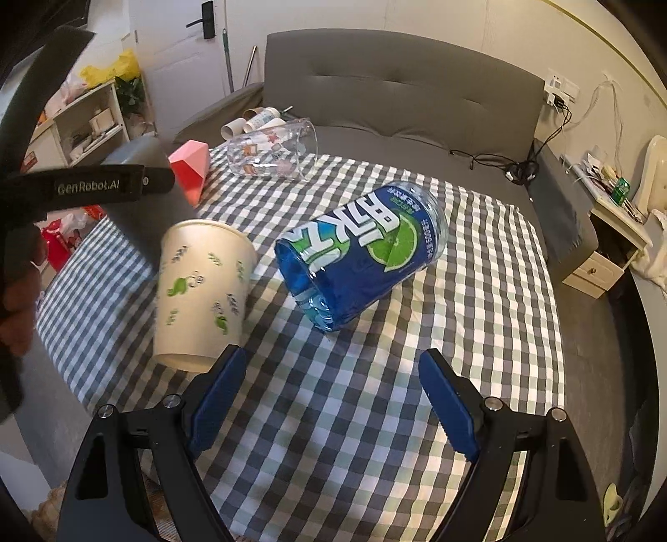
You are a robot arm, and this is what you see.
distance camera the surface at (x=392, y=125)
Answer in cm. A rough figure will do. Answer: 85
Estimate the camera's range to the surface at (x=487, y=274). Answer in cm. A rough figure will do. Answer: 21
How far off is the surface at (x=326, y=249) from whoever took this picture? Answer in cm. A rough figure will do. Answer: 13
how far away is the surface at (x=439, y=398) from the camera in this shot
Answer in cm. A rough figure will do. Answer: 8
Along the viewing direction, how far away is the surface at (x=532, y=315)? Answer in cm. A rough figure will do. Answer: 18
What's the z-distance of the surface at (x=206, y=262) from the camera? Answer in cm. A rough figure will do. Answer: 13
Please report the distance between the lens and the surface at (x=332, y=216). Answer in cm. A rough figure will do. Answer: 15
